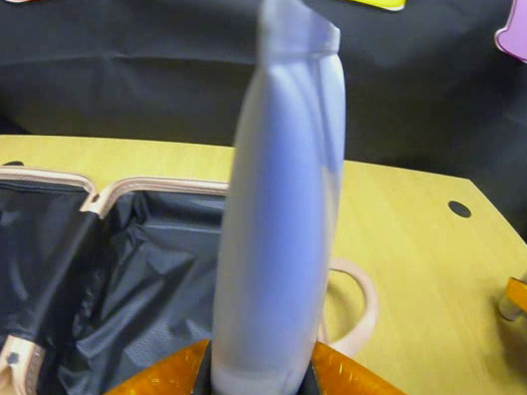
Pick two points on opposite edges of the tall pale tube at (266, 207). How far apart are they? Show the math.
Actual span ≈ 3.1 cm
Endpoints: (226, 202), (336, 218)
Span in pixels = √((336 − 226)² + (218 − 202)²) = 111 px
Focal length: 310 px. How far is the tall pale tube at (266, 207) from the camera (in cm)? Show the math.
Distance = focal length × actual span / span in pixels = 310 × 3.1 / 111 = 8.7 cm
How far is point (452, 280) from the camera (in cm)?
36.6
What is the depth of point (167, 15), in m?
0.39
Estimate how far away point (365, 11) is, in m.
0.39
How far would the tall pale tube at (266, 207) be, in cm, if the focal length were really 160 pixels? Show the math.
Distance = focal length × actual span / span in pixels = 160 × 3.1 / 111 = 4.5 cm
